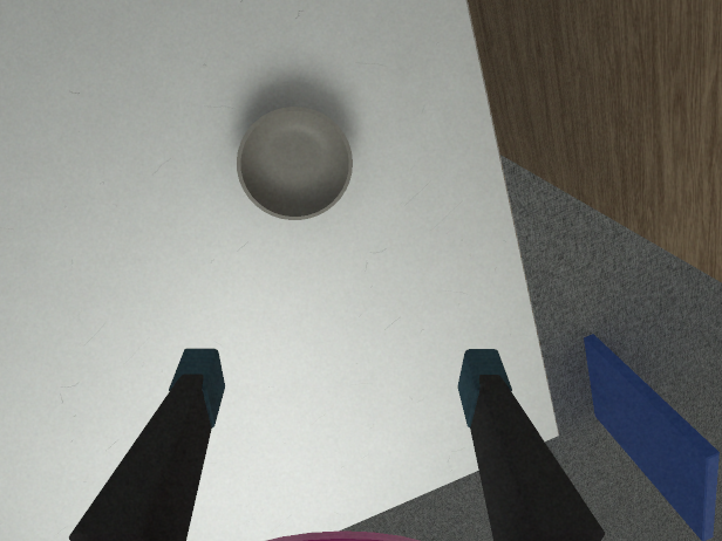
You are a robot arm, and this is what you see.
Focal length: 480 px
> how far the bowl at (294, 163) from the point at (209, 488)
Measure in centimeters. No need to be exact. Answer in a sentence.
Taking depth into account, the bowl at (294, 163) and the point at (209, 488) are 38cm apart.
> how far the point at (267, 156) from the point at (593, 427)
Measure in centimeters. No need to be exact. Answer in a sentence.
Taking depth into account, the point at (267, 156) and the point at (593, 427) are 230cm apart.
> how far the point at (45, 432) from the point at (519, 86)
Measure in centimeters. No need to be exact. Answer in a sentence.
Taking depth into account, the point at (45, 432) and the point at (519, 86) are 107cm apart.
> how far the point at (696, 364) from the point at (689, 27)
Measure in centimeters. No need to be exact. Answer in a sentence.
Taking depth into account, the point at (696, 364) and the point at (689, 27) are 201cm apart.
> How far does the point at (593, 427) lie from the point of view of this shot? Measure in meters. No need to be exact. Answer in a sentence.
Relative to the camera, the point at (593, 427) sits at a depth of 2.19m.
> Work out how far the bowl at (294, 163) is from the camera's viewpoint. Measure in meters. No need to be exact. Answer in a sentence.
From the viewpoint of this photo, the bowl at (294, 163) is 0.37m away.
